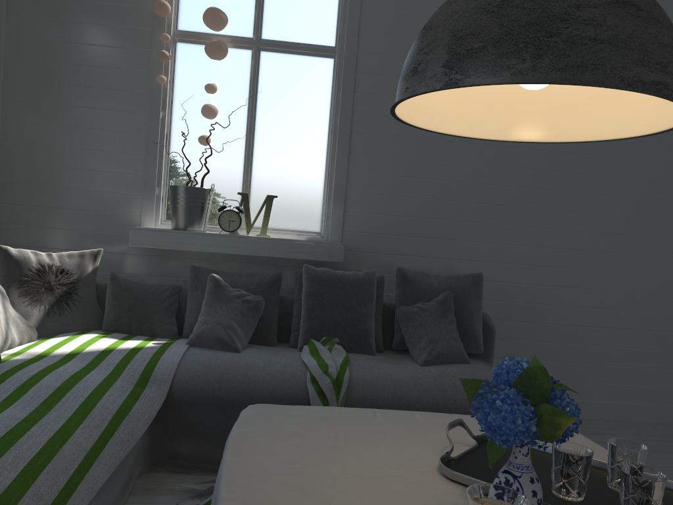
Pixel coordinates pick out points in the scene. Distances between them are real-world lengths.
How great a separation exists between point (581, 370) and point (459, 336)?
135 centimetres

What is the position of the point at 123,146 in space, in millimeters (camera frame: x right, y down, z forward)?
(-1550, -848, 4236)

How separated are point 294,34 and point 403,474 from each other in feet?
12.0

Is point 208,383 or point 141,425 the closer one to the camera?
point 141,425

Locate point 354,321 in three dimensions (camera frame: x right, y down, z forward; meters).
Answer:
(0.12, 0.38, 3.75)

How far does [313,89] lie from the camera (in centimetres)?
438

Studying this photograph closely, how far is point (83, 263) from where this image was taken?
382 cm

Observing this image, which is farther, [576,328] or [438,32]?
[576,328]

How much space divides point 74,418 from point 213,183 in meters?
2.17

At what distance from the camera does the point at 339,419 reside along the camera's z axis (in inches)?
74.0

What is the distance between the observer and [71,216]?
4239mm

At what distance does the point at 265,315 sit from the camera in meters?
3.86

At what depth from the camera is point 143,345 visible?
3475 mm

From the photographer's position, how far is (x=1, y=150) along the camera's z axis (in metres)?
4.17

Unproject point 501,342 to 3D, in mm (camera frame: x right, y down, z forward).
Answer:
(1291, 618, 4550)

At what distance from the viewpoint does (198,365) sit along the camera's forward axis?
3212mm

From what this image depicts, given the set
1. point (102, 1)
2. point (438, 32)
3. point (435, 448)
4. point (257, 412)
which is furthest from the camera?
point (102, 1)

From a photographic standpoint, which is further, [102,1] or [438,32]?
[102,1]

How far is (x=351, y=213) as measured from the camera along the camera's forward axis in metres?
4.39

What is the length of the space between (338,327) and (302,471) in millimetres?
2289

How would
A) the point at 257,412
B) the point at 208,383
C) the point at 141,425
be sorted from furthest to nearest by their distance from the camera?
the point at 208,383 → the point at 141,425 → the point at 257,412

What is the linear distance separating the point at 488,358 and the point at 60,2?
3941 mm

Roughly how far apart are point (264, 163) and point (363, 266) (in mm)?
1081
